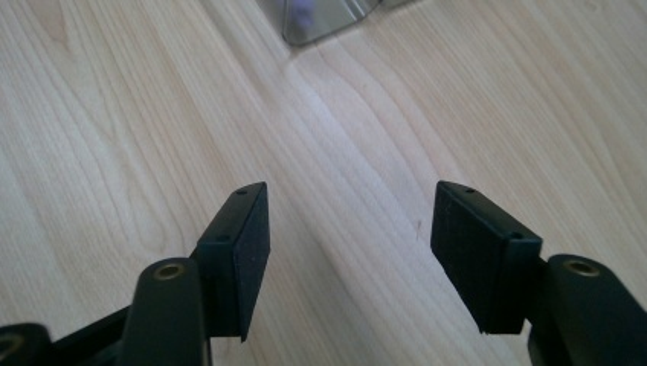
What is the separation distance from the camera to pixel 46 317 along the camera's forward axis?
0.407 feet

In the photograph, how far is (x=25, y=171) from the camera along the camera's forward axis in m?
0.13

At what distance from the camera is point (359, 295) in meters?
0.15

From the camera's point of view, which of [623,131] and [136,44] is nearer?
[136,44]

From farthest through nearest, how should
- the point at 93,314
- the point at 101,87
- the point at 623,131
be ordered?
the point at 623,131, the point at 101,87, the point at 93,314

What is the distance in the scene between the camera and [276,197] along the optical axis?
0.15 m

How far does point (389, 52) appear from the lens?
7.29 inches

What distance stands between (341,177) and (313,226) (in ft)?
0.09

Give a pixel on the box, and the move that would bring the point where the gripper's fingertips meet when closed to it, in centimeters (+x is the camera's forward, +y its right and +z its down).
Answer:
(325, 17), offset (6.9, -0.7, -9.7)

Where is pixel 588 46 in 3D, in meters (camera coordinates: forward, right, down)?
(0.220, 0.177, -0.091)

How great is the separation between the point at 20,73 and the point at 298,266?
0.15 m

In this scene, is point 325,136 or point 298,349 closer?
point 298,349

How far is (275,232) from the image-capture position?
0.488 ft

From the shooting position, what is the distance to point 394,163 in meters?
0.17

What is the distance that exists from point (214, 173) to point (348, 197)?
63 millimetres

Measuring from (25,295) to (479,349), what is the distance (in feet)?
0.63

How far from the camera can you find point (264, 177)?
6.05 inches

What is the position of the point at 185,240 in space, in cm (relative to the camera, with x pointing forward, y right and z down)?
(14.0, -5.8, 2.4)
